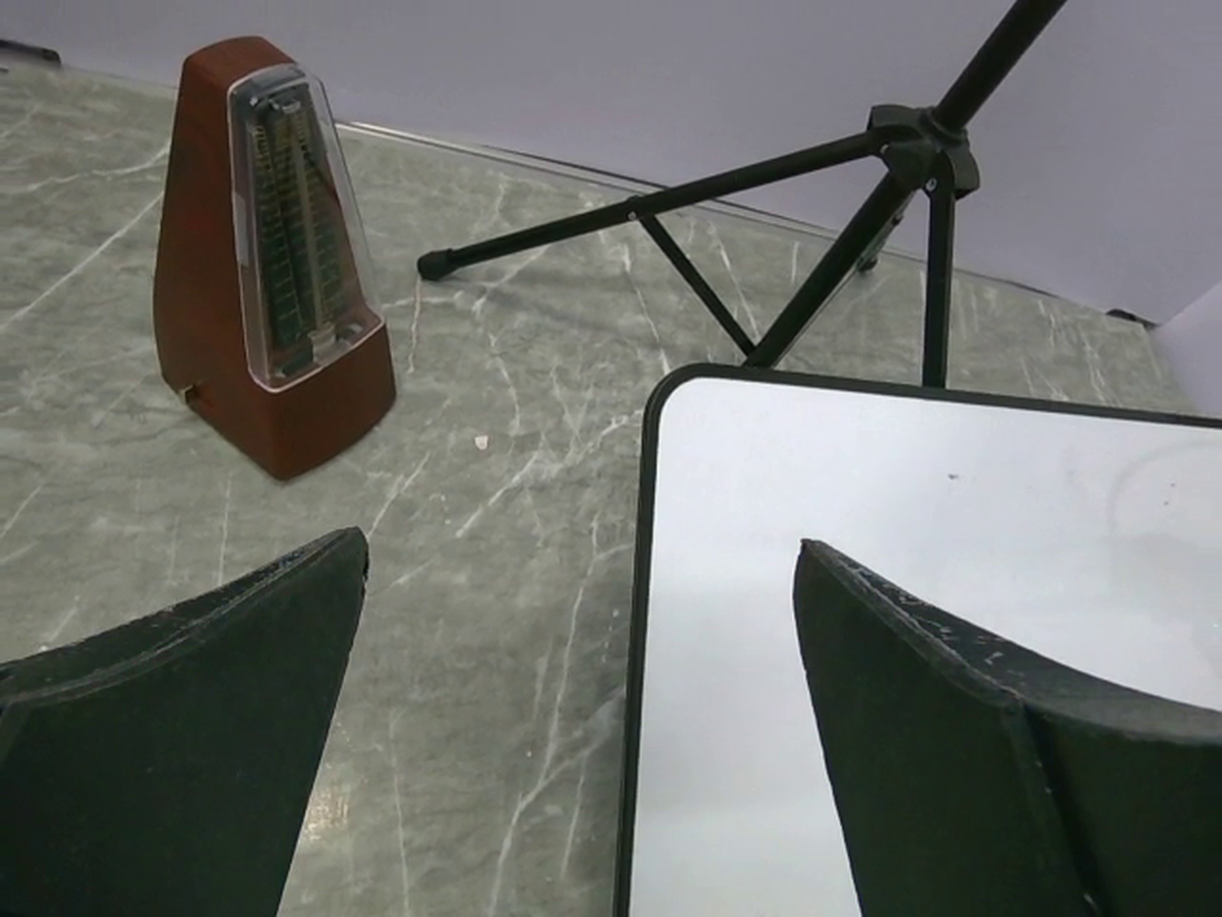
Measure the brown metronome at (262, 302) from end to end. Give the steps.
True size: about 20.8 cm
Edge pixels: (201, 50), (304, 471)
Size in the image = sqrt((304 - 201)^2 + (471 - 50)^2) = 433 px
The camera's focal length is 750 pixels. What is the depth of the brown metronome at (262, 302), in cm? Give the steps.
Depth = focal length * true size / size in the image = 750 * 20.8 / 433 = 36.0 cm
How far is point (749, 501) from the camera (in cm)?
30.9
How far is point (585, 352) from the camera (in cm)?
54.1
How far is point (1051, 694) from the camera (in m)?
0.075
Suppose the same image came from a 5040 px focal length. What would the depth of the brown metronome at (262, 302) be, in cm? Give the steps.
Depth = focal length * true size / size in the image = 5040 * 20.8 / 433 = 242.1 cm
